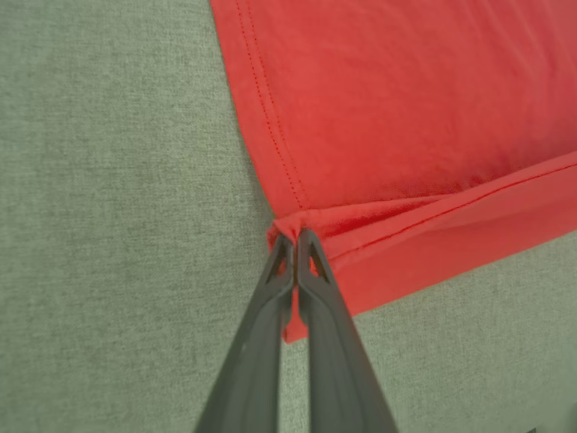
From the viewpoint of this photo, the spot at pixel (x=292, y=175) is 13 cm away.
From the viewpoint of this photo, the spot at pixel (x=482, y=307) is 16 cm away.
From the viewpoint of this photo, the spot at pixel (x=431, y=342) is 15 cm away.
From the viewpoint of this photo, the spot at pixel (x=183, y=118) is 12 cm away.
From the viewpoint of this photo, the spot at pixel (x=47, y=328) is 10 cm away.
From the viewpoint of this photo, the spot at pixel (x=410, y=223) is 13 cm away.
